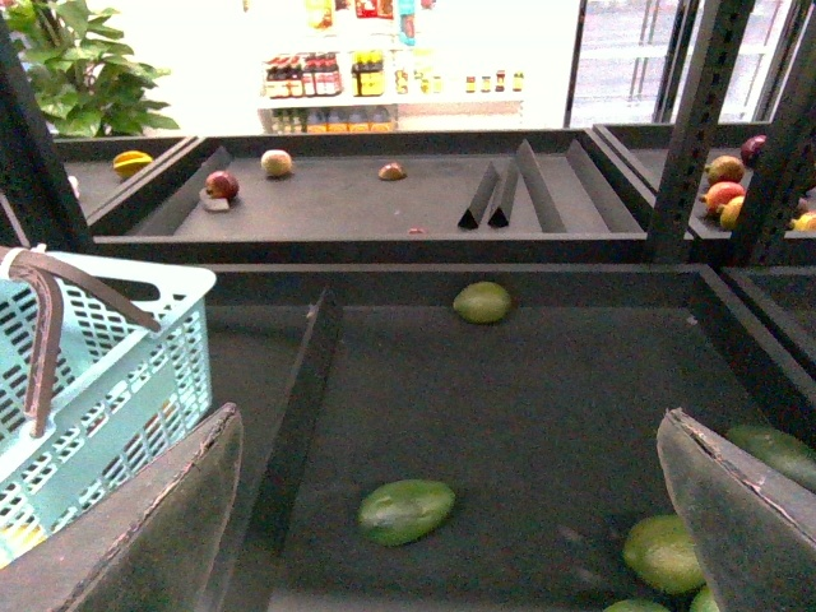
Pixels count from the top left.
<question>Please work out how wide the lemon at pixel <482, 302> is. [millimetres] Digits only.</question>
<answer>91</answer>
<question>At what distance from the camera does the lemon at pixel <482, 302> appear? [millimetres] Digits only.</question>
<answer>811</answer>
